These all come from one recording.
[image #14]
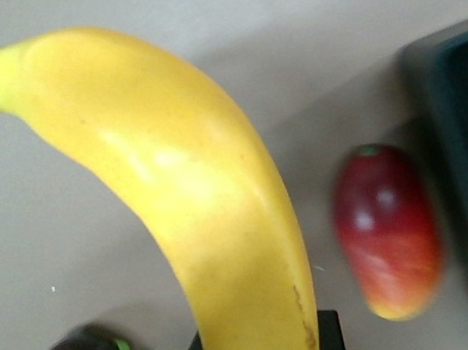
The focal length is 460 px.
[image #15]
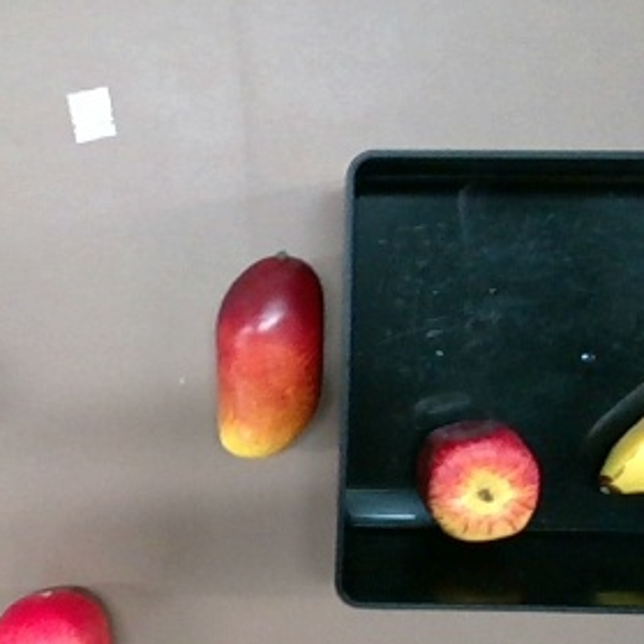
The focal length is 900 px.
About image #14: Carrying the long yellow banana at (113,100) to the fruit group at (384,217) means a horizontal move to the right in the frame.
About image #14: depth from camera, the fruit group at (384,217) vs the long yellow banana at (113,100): farther
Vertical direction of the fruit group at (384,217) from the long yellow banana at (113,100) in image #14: down
